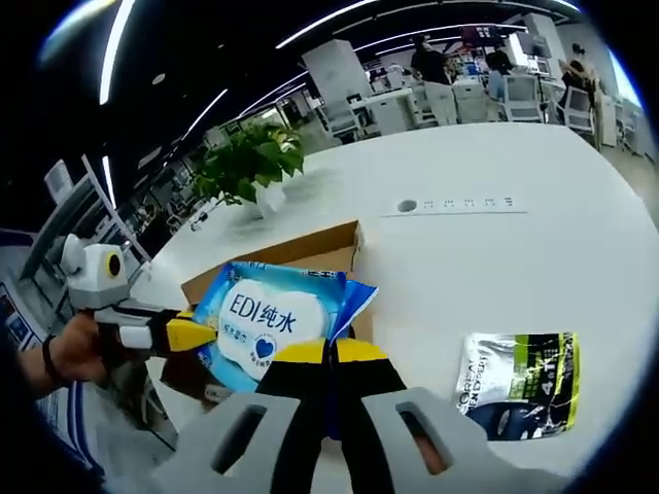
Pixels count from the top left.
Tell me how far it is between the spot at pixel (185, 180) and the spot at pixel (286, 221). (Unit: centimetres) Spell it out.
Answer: Six hundred one centimetres.
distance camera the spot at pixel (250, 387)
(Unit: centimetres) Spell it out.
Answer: Thirteen centimetres.
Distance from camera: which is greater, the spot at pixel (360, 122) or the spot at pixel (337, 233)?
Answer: The spot at pixel (360, 122).
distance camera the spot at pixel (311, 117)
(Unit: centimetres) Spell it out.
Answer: Four hundred fifty-two centimetres.
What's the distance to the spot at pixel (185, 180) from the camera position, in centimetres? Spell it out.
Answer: Four hundred eighty-six centimetres.
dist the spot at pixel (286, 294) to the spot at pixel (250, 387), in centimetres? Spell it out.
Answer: Eight centimetres.
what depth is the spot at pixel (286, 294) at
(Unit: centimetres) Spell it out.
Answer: Fifteen centimetres.
